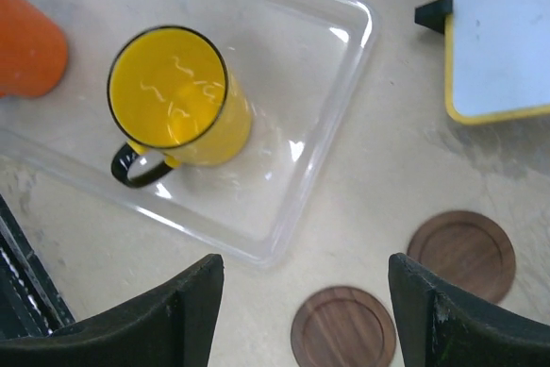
Does a tool sliding straight from the yellow cup near (179, 105) to the orange-red cup near (32, 41) move toward the image's right edge? no
Want the orange-red cup near (32, 41) closer to the image centre? Push it from which side, left or right? left
Sorting by position in the frame with the lowest in the image listed first, which of the yellow cup near (179, 105) or the orange-red cup near (32, 41) comes first? the yellow cup
In a horizontally flipped print of this photo, which half, right or left, should you tell a friend to check for the yellow cup near (179, 105)? right
